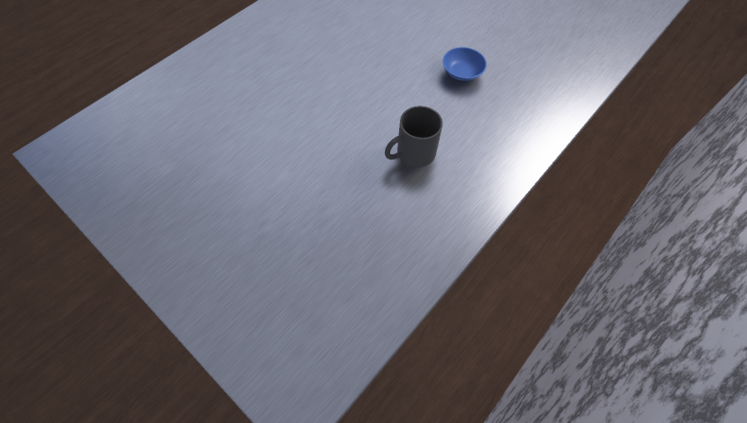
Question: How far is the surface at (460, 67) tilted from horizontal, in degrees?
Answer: roughly 1 degree

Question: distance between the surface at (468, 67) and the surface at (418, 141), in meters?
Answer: roughly 0.30 m

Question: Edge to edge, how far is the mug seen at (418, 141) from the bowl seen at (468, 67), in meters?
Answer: roughly 0.15 m

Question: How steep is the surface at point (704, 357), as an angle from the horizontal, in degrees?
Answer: roughly 90 degrees

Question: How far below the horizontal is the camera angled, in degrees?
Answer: roughly 61 degrees

